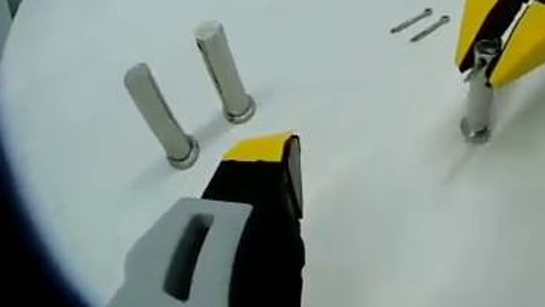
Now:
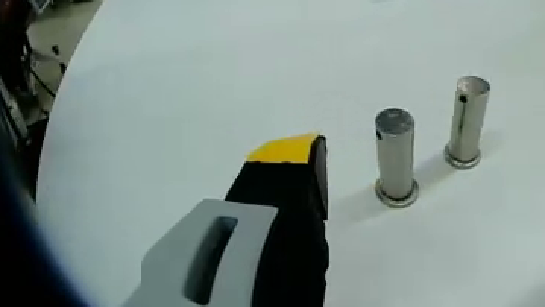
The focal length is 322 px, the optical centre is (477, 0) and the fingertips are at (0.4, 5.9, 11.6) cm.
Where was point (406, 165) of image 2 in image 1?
[171, 126]
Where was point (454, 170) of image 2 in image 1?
[231, 126]
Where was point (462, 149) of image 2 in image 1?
[229, 103]
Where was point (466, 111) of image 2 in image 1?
[211, 61]
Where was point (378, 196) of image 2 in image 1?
[169, 162]
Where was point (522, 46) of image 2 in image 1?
out of view
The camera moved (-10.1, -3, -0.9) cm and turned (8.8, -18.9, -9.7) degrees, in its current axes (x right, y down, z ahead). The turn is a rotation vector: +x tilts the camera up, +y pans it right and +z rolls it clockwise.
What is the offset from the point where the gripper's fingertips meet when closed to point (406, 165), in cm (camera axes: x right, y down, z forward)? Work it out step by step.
Match in image 1: (171, 126)
Lens distortion: too large to triangulate
Depth ≈ 15.1 cm
Right of the camera ≈ -3.8 cm
Down from the camera ≈ 8.7 cm
Offset = (right, down, depth) − fingertips = (-3.8, 8.7, 15.1) − (0.4, 5.9, 11.6) = (-4.2, 2.8, 3.5) cm
Would closing now pinch that exact spot? no
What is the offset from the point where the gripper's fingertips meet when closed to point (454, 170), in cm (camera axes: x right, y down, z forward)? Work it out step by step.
Match in image 1: (231, 126)
Lens distortion: too large to triangulate
Depth ≈ 19.2 cm
Right of the camera ≈ -1.5 cm
Down from the camera ≈ 11.3 cm
Offset = (right, down, depth) − fingertips = (-1.5, 11.3, 19.2) − (0.4, 5.9, 11.6) = (-1.9, 5.4, 7.6) cm
Would closing now pinch that exact spot? no
